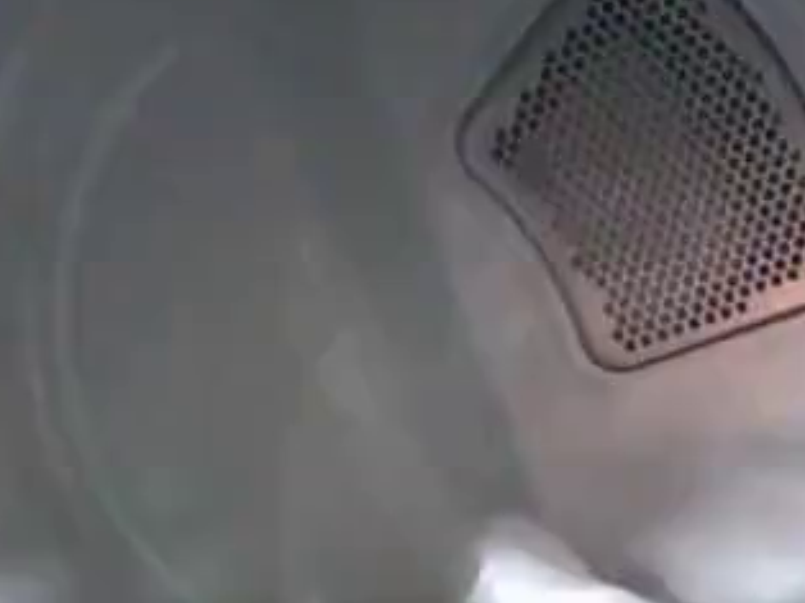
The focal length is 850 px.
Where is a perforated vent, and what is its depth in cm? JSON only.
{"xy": [667, 152], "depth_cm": 43.9}
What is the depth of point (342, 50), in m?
0.446
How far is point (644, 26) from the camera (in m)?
0.426
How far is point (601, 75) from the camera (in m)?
0.436
